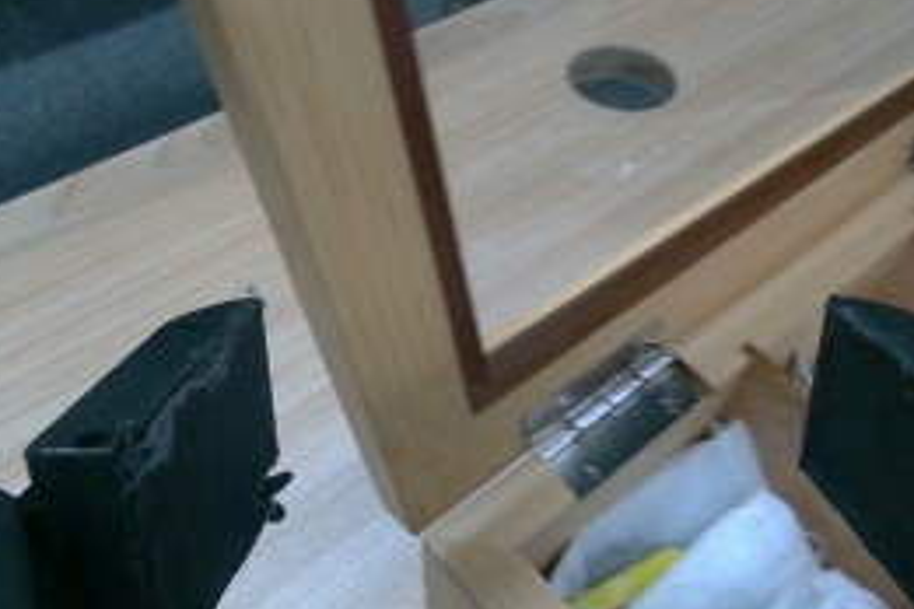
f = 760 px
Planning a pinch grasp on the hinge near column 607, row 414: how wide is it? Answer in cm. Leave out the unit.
1.7
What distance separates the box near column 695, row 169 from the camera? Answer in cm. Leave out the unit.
30.9
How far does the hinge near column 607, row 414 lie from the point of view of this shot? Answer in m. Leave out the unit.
0.152
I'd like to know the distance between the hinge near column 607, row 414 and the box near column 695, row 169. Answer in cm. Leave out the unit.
19.1
